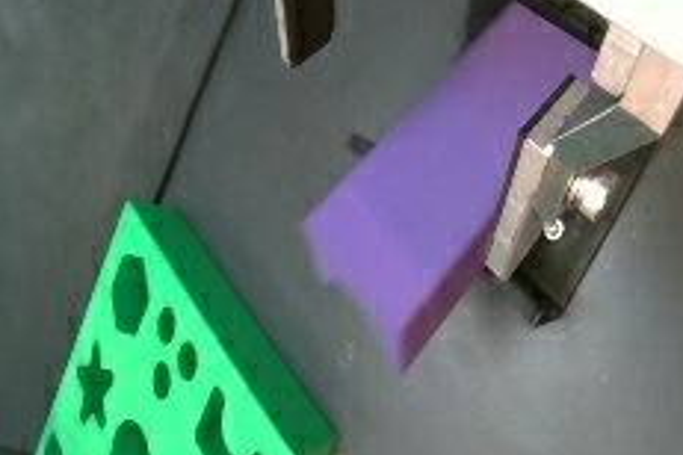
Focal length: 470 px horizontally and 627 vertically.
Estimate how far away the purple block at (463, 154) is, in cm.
20.9
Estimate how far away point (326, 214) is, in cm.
20.2
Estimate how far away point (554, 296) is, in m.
0.257
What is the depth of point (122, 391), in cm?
37.6
